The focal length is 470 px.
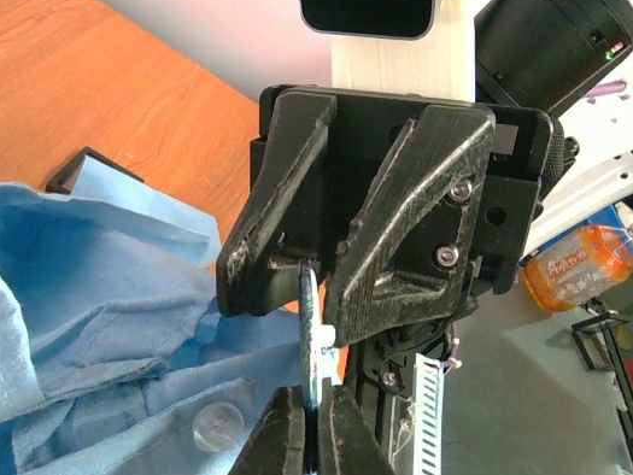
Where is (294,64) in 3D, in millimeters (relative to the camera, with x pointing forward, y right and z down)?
(725, -34, -265)

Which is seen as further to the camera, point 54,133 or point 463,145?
point 54,133

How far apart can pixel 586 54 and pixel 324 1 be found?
0.119 meters

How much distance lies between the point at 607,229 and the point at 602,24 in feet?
2.233

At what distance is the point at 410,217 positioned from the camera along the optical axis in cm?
11.5

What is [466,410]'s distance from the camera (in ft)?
1.883

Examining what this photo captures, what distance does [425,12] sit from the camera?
14.0 centimetres

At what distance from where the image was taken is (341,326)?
0.097 m

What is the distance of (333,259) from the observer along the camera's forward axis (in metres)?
0.178

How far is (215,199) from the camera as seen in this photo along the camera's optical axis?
554 millimetres

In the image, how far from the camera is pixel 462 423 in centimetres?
55.9

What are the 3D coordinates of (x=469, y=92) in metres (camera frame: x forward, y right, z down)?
(0.159, 0.051, -0.049)

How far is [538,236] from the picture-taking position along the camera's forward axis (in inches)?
17.82

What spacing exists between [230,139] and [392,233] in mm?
559

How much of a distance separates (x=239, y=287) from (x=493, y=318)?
2.267 ft

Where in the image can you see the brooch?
(309, 327)

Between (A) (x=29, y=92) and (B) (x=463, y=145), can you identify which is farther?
(A) (x=29, y=92)
